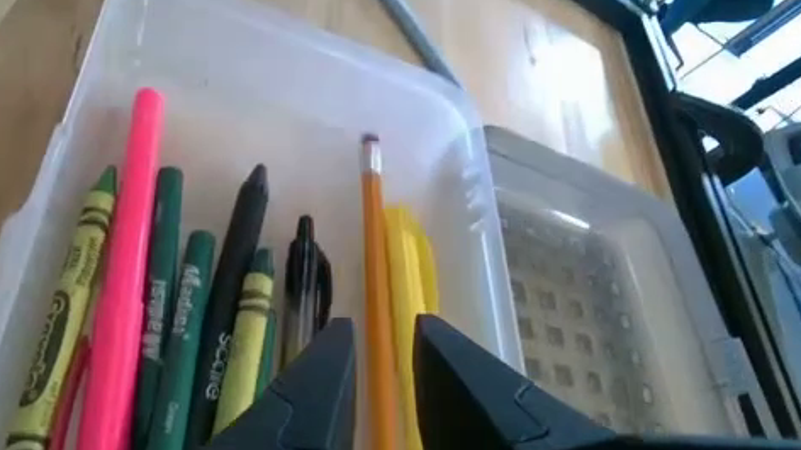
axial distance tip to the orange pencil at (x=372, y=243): 3.4 inches
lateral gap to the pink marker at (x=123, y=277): 2.5 inches left
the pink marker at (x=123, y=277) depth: 5.6 inches
